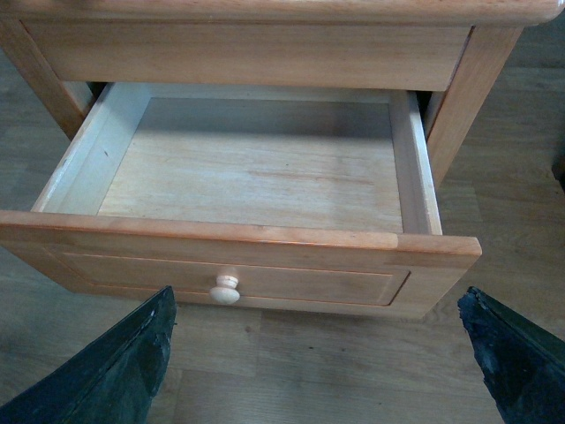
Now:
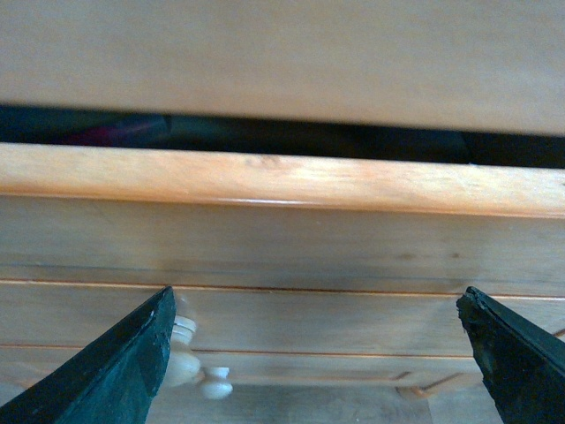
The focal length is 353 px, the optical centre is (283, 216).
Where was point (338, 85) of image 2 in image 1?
[294, 76]
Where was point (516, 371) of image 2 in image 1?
on the gripper
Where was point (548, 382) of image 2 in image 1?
on the gripper
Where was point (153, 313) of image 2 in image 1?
on the gripper
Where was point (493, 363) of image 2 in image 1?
on the gripper
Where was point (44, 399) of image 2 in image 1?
on the gripper
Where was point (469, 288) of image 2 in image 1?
on the gripper
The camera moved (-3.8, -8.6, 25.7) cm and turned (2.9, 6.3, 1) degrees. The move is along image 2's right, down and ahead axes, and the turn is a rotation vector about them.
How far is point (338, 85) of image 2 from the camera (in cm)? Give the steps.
Same point in image 1: (294, 76)
Lens distortion: small
Corrected for the turn = (294, 76) rotated by (-2.9, -6.3, -1) degrees = (253, 96)
Shift in x = 253 - 338 = -85 px
Pixels from centre = 253 - 283 = -30 px
Depth = (focal length · move right - pixels from centre · move ahead) / shift = (353 · (-3.8) - (-30) · 25.7) / (-85) = (-1341.4 - (-771)) / (-85) = -570.4 / (-85) = 6.7 cm
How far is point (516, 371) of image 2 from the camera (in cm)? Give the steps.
Same point in image 1: it moves with the camera, so can't triangulate
Depth ≈ 7.9 cm
